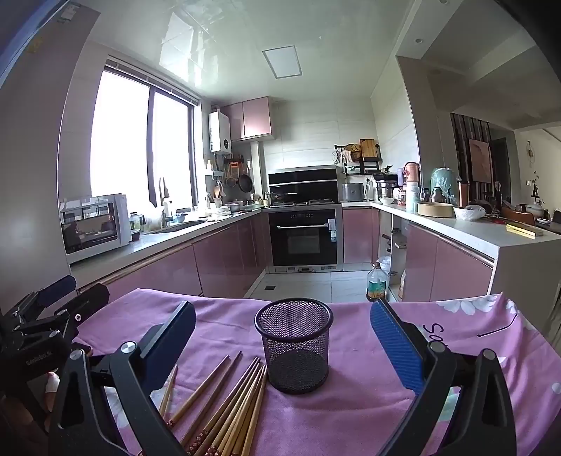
1. For this image, determine the depth of the surface at (345, 125). Give it in metres. Leave out the unit.
2.59
2. How far is the oven at (303, 239) from where the picture was taken? Give it in metres. Leave out the unit.
2.50
3. What's the distance to the bottle at (377, 284) from the camera position? Give it in metres. Leave out the unit.
1.69
4. How much distance separates the camera from the surface at (301, 86)? Give it in metres. Leave out the unit.
2.20
5. Estimate the true distance between the oven at (303, 239) and the bottle at (377, 284). Give it in metres. Leave out the unit.
1.07
6. Looking at this photo, is the surface at (236, 375) farther from the camera than the surface at (247, 65)?
No.
